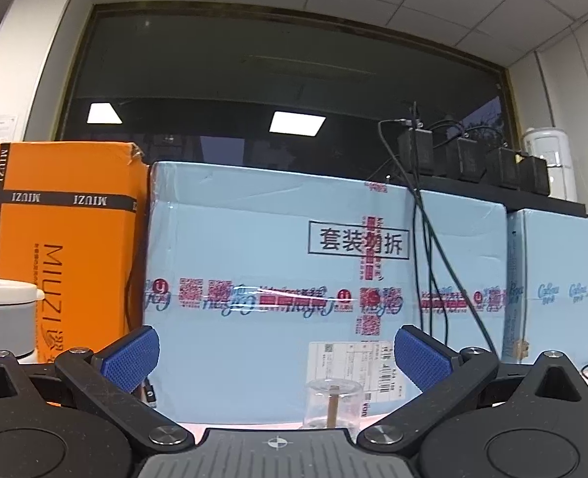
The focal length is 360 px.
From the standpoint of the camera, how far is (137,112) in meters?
2.213

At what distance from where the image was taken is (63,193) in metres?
0.315

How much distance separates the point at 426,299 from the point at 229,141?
2.180m

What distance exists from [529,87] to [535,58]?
9.91 inches

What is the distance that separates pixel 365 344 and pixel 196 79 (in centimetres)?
229.6

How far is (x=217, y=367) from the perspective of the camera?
361 millimetres

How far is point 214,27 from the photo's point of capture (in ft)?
7.232

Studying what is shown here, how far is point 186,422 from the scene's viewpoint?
345mm

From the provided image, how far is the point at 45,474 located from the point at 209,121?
8.199 ft

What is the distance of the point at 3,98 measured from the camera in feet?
4.713

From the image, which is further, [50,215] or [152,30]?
[152,30]

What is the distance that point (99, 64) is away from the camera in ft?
6.772

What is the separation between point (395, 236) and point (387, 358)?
0.145 m

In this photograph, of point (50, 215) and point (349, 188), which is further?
point (349, 188)

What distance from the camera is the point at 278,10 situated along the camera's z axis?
2180mm

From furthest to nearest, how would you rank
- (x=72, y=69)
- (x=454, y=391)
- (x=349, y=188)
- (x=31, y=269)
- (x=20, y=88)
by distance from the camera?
(x=72, y=69), (x=20, y=88), (x=349, y=188), (x=31, y=269), (x=454, y=391)

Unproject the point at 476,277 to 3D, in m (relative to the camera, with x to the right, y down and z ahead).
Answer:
(0.248, 0.051, 0.451)

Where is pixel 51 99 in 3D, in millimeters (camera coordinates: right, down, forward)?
(-1414, -831, 1703)

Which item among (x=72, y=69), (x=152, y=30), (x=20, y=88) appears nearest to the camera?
(x=20, y=88)

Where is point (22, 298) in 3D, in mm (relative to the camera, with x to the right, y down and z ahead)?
(-111, 25, 120)

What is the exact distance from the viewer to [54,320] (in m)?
0.309

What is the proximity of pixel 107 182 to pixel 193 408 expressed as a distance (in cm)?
25.0
